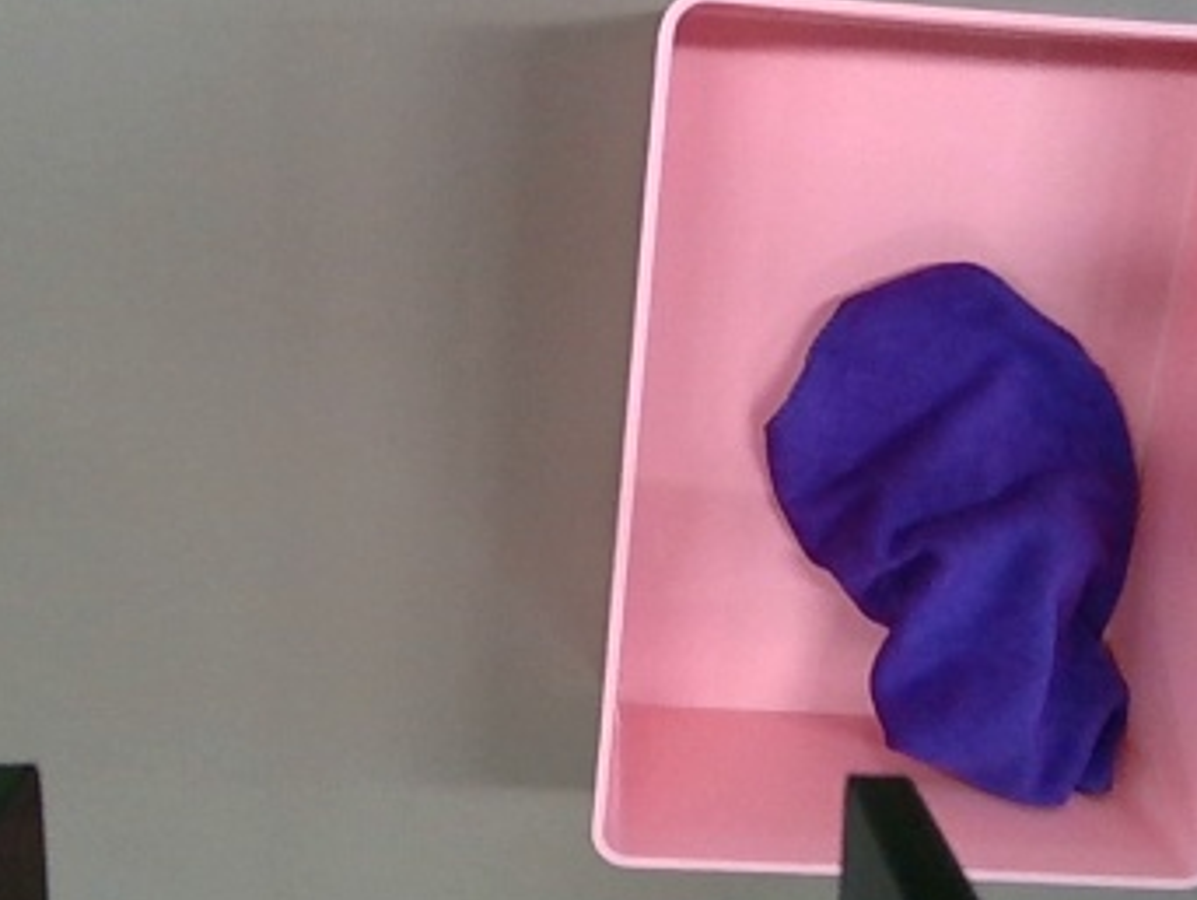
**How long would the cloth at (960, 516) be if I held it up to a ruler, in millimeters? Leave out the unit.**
231

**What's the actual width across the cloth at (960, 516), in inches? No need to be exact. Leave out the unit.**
5

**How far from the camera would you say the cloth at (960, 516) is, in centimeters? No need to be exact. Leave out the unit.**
55

